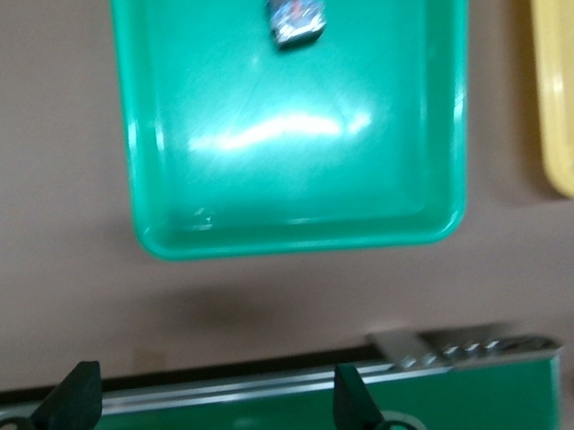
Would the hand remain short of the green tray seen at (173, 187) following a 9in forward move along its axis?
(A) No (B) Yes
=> A
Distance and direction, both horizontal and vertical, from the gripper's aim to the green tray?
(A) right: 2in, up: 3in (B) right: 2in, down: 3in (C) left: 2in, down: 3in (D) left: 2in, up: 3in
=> D
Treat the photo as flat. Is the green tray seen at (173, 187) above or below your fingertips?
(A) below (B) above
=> B
